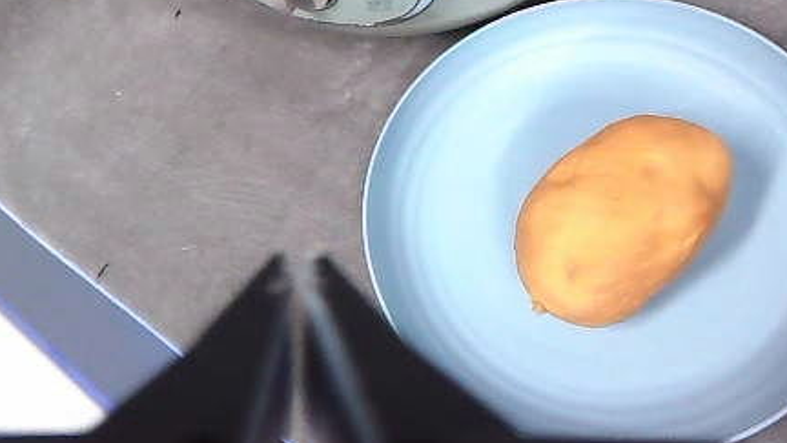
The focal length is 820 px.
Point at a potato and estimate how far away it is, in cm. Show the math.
Position in the image: (625, 208)
Edges: (531, 295), (713, 135)
Size in pixels = sqrt((713 - 531)**2 + (295 - 135)**2) = 242 px
True size ~ 9.2 cm
Depth = focal length * true size / size in pixels = 820 * 9.2 / 242 = 31.2 cm
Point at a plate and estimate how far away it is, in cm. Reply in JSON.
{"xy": [731, 347], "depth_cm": 32.3}
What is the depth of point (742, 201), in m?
0.34
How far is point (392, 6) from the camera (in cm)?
37.1
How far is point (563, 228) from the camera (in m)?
0.31
